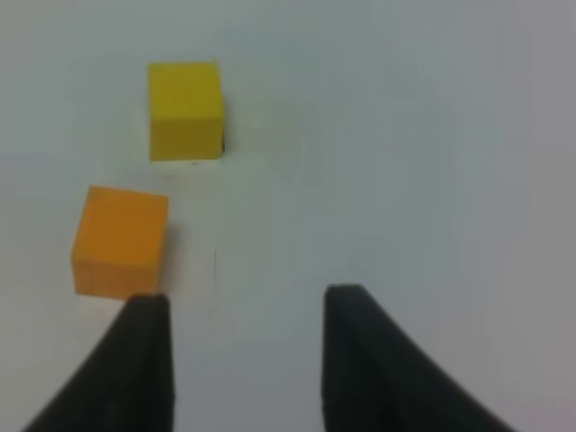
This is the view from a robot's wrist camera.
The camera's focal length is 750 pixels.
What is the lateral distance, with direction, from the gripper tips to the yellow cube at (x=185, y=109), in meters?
Best guess: 0.017 meters left.
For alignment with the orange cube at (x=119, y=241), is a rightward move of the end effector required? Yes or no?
No
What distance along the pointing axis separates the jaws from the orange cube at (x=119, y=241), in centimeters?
About 21.0 centimeters.
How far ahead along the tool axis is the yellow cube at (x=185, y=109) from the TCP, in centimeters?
27.8 centimeters or so.
